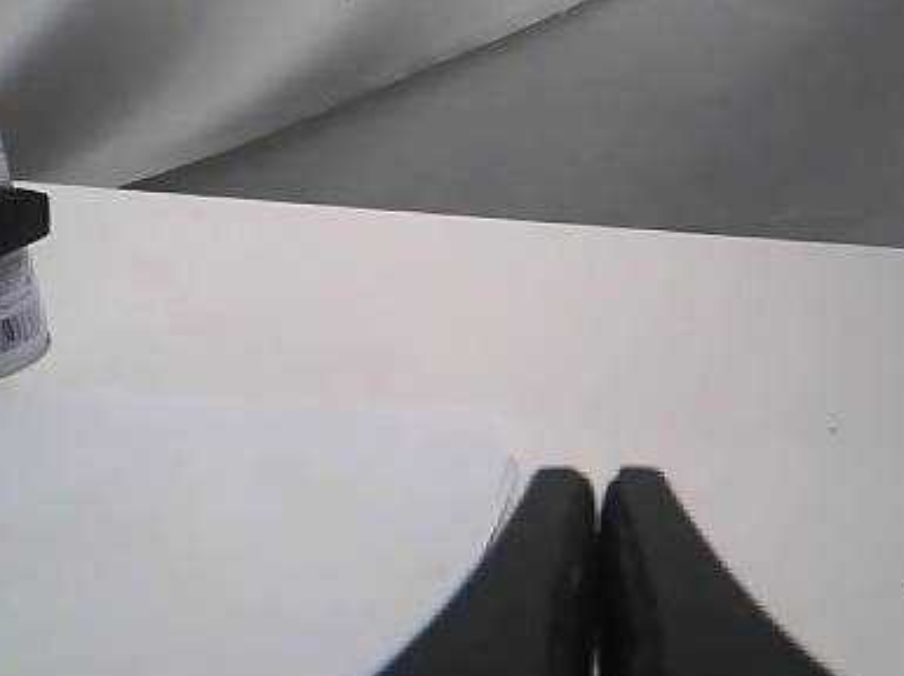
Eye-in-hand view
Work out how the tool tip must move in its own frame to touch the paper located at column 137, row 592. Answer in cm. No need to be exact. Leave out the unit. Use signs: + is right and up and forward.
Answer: [-16, -17, 25]
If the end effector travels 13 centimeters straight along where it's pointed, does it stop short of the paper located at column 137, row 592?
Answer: Yes.
